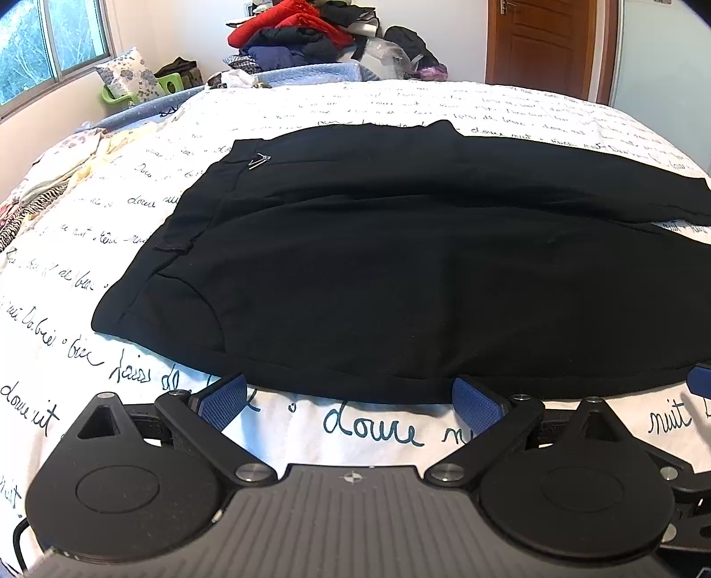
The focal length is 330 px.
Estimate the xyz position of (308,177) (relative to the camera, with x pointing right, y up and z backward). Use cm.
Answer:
(-4.1, 11.5, -29.7)

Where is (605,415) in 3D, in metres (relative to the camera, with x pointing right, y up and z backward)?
(0.075, -0.034, -0.074)

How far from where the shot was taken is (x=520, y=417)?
0.272 feet

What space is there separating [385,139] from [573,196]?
21.1 cm

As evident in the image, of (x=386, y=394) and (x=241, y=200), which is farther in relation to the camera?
(x=241, y=200)

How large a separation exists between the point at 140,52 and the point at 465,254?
3074mm

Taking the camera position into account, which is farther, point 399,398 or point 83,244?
point 83,244

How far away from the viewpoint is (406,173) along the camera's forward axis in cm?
27.3

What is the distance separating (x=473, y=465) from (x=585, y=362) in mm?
140

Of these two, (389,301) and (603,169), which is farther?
(603,169)

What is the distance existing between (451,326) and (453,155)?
0.609 feet

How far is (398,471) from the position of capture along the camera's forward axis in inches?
2.40

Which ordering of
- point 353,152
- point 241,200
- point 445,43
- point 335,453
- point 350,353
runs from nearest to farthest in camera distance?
point 335,453 < point 350,353 < point 241,200 < point 353,152 < point 445,43

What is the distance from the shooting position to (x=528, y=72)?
5.849 ft

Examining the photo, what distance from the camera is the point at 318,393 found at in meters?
0.165

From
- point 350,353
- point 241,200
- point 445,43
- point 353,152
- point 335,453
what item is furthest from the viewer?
point 445,43

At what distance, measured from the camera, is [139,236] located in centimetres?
28.5

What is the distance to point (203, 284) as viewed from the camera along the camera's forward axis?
221 mm

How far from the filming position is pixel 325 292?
0.206 meters

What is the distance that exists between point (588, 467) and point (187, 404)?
11.4 cm

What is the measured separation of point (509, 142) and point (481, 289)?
0.261 m

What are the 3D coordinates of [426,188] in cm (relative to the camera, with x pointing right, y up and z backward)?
(6.3, 9.5, -26.7)

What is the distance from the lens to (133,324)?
0.203m
